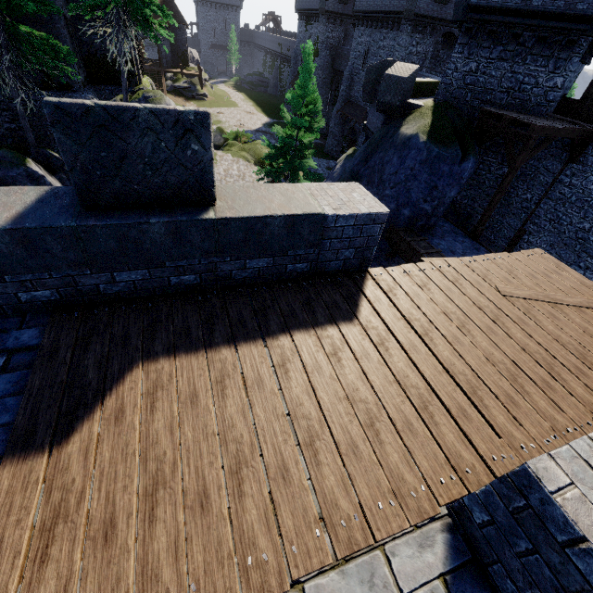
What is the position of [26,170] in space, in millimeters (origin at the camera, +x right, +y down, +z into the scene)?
(-14020, -6565, 15391)

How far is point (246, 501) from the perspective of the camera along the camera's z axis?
7.35 feet

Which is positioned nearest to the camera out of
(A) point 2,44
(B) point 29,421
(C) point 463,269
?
(B) point 29,421

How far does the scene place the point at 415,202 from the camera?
14.3m

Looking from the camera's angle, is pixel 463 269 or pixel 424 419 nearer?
pixel 424 419

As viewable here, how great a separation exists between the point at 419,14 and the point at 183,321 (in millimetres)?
35488

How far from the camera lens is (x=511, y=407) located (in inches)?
124

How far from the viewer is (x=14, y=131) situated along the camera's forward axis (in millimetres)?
17594

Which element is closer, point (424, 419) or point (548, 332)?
point (424, 419)

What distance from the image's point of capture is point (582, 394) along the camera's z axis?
3.38 meters

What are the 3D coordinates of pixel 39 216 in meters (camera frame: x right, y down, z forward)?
(-2.52, -0.79, 2.91)

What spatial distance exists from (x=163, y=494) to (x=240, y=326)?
68.6 inches

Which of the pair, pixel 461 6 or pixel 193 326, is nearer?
pixel 193 326

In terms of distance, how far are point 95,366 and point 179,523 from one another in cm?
167

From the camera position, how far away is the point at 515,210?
15.9 meters

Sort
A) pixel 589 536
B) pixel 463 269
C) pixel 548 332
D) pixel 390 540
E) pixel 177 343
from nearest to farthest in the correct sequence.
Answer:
pixel 589 536 < pixel 390 540 < pixel 177 343 < pixel 548 332 < pixel 463 269

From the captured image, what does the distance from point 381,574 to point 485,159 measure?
18212mm

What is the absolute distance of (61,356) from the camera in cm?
294

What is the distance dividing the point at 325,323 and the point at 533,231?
16885 millimetres

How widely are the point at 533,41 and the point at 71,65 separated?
2330 cm

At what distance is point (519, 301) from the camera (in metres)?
4.55

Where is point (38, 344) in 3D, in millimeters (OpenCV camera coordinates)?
(-2664, 493, 3061)

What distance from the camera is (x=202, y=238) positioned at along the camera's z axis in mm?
3408
